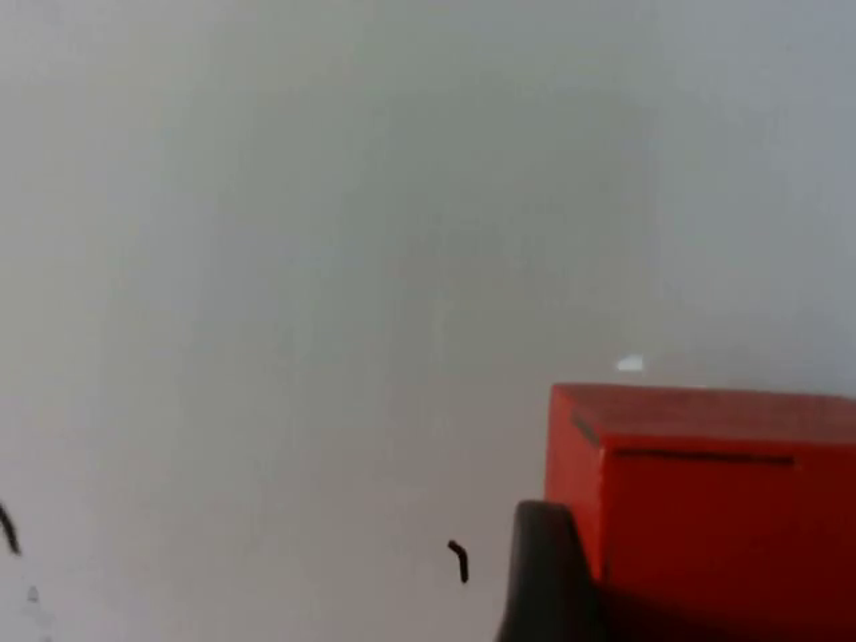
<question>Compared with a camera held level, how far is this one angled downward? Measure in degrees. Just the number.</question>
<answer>86</answer>
